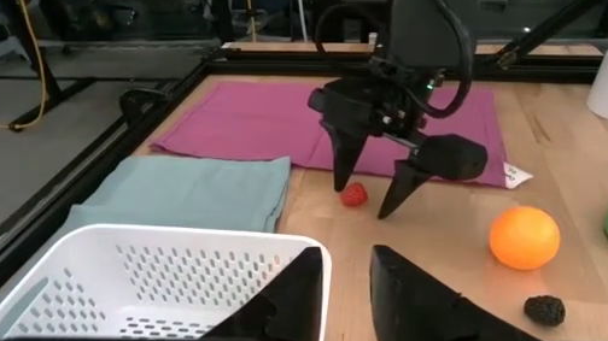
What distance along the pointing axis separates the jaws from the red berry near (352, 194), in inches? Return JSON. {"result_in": 11.5}
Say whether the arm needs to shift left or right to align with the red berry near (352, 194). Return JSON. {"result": "right"}
